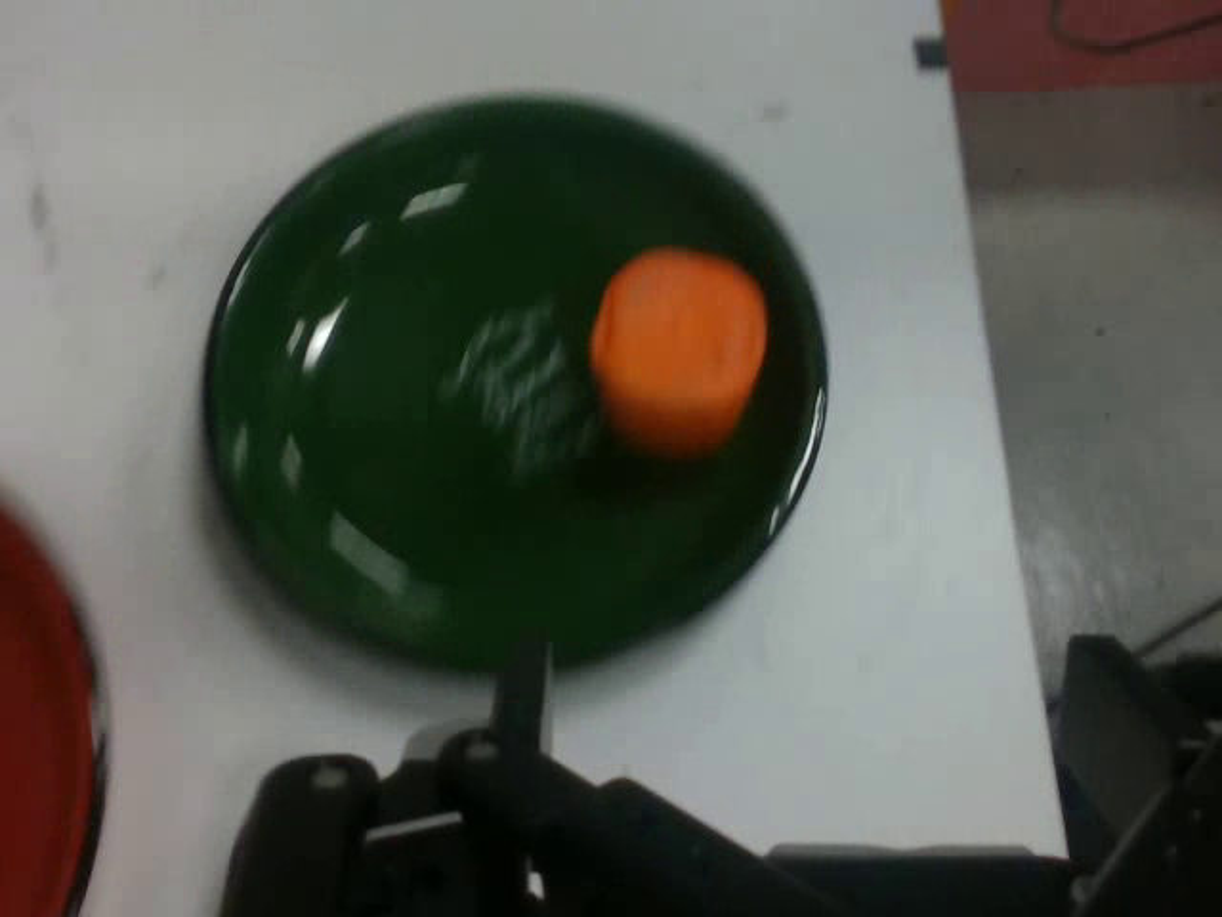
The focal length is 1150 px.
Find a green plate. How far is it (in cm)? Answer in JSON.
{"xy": [417, 463], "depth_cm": 41.6}
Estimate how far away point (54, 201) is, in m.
0.461
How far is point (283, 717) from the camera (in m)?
0.387
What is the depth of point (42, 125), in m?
0.474
